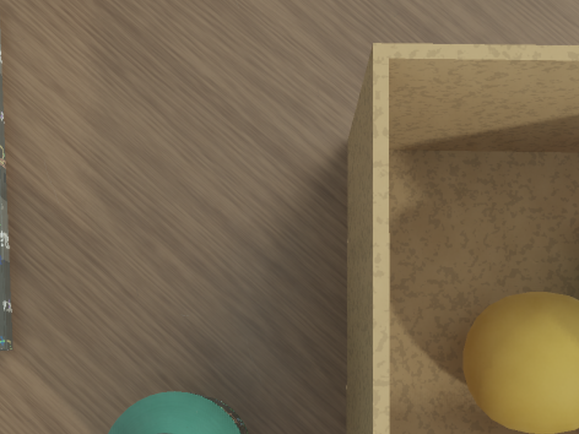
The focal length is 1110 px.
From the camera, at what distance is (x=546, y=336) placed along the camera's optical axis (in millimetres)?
541

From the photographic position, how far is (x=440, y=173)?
63.1 centimetres

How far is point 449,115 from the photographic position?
0.559 meters

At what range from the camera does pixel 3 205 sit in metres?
0.618

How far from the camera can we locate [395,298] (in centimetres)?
61.9

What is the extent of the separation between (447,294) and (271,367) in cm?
10.5

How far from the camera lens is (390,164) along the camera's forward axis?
0.632 metres

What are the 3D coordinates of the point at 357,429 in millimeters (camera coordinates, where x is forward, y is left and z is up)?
(527, -32, -101)

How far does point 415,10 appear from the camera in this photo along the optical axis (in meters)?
0.651

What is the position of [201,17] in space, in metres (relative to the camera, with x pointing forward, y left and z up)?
(0.649, 0.051, 0.117)

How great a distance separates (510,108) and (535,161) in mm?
97

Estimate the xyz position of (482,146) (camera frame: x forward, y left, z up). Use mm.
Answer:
(623, -108, 39)

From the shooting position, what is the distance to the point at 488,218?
627mm

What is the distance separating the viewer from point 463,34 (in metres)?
0.649
